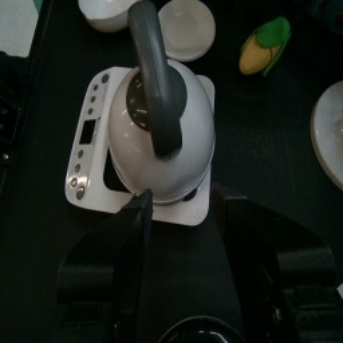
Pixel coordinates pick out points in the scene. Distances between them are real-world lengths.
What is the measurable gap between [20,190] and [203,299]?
266mm

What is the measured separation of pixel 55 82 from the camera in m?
0.341

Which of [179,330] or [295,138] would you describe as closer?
[179,330]

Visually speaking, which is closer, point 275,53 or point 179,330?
point 179,330

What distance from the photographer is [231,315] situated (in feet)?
0.763

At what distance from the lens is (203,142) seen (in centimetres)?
18.8

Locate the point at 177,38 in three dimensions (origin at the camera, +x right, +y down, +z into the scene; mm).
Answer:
(8, -163, 345)

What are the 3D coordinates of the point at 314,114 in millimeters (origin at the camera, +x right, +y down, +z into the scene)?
(199, -59, 293)

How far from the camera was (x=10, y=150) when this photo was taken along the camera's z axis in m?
0.306

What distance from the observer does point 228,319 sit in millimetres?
231

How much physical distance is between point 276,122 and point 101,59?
0.288m

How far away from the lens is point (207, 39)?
33.7 centimetres

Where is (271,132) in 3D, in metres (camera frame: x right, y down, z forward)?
(0.140, -0.041, 0.297)

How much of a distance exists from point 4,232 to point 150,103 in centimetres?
26.1

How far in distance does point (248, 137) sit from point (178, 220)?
13.8cm

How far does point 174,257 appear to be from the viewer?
0.834ft

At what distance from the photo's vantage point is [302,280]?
0.054 m

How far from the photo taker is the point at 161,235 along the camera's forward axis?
0.263 m

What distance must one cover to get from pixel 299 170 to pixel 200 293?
0.583ft

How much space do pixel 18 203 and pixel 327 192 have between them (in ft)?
1.348
